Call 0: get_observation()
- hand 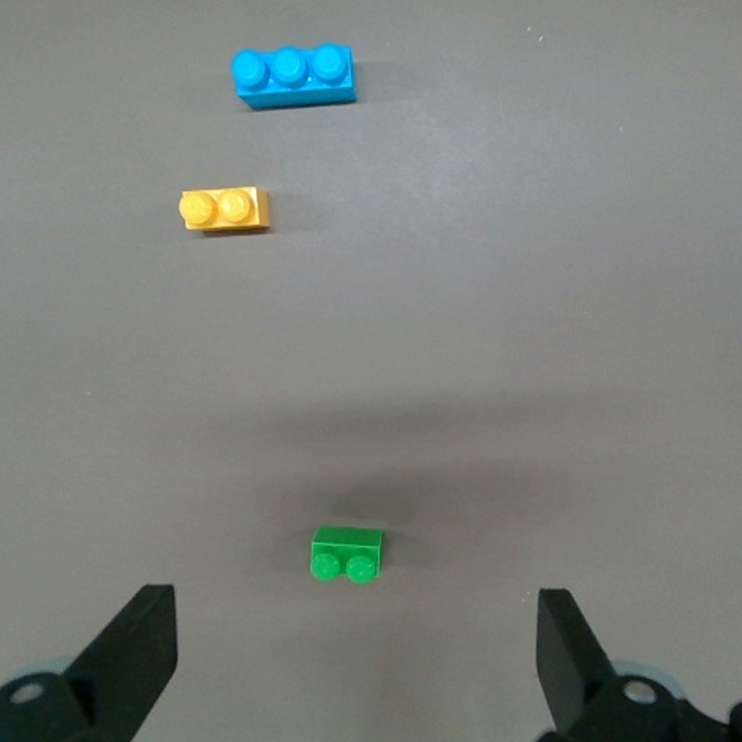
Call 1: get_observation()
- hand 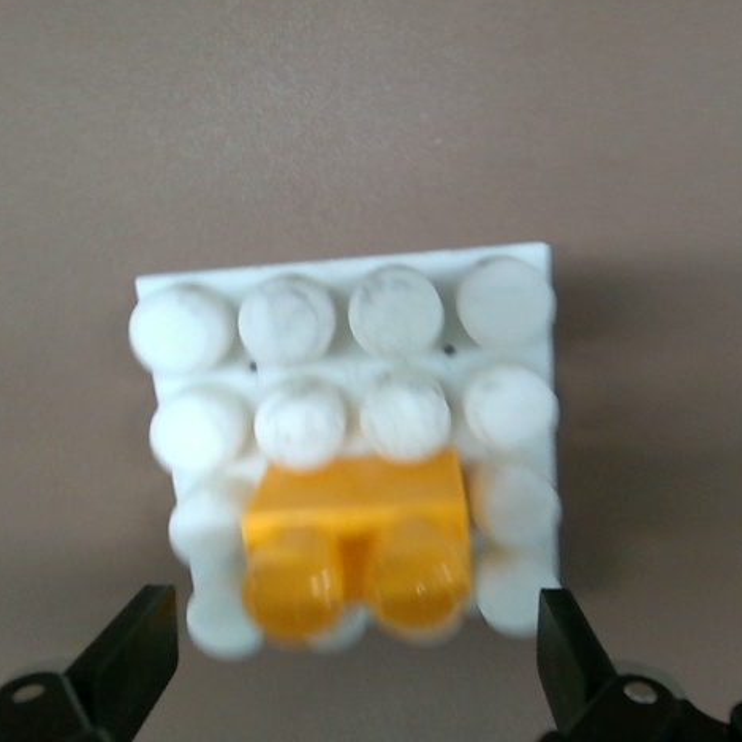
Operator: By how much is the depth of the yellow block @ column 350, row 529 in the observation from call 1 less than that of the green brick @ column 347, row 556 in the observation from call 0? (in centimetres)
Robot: 38.7 centimetres
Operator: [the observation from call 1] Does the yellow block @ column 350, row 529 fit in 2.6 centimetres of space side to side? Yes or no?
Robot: no
